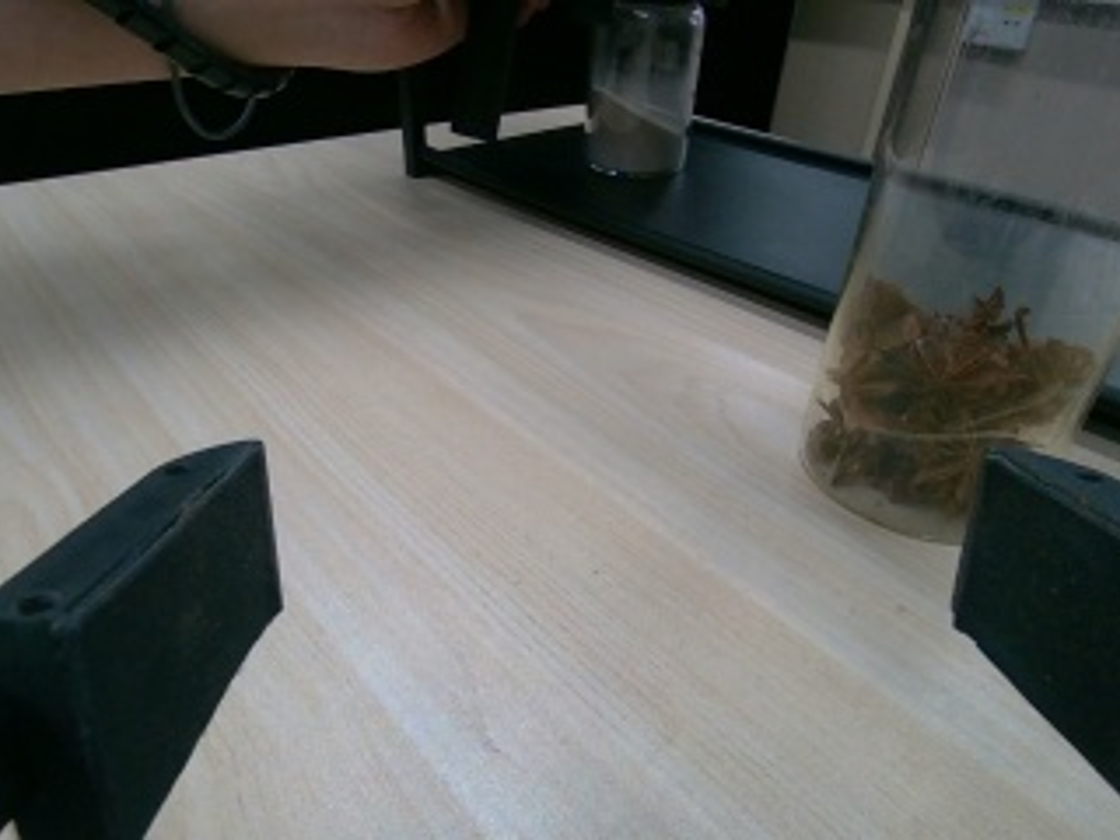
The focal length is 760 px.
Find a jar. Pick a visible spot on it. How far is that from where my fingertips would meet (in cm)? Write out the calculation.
Where the fingertips would meet: at (601, 465), depth ≈ 11.2 cm
Jar: at (649, 36), depth ≈ 38.5 cm
Forward = object depth − fingertip depth = 38.5 − 11.2 = 27.3 cm
Right of the fingertips ≈ 4.6 cm
Down from the fingertips ≈ -20.2 cm
Straight-line distance = √(forward² + right² + down²) = √(27.3² + 4.6² + (-20.2)²) = 34.3 cm
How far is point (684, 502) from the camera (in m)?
0.21
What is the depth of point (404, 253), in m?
0.34
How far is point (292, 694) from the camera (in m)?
0.15
